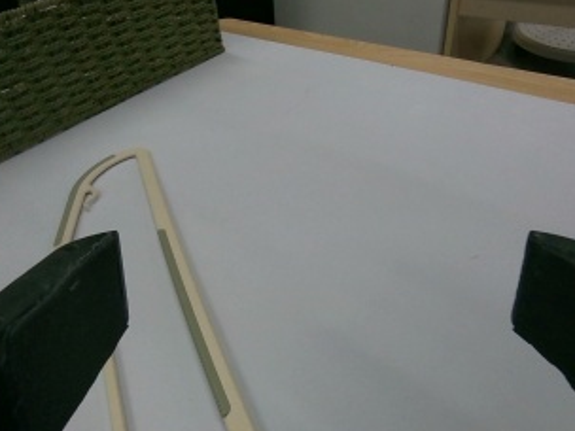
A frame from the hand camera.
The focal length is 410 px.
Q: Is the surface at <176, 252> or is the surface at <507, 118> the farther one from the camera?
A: The surface at <507, 118> is the more distant one.
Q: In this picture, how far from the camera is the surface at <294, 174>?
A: 13.4 inches, roughly.
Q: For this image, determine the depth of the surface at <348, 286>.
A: I'd estimate 9.9 inches.
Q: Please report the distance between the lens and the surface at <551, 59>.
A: Approximately 67.7 inches.
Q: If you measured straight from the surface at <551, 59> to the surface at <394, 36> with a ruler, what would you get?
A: approx 28.4 inches
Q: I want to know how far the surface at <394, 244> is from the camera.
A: About 10.7 inches.
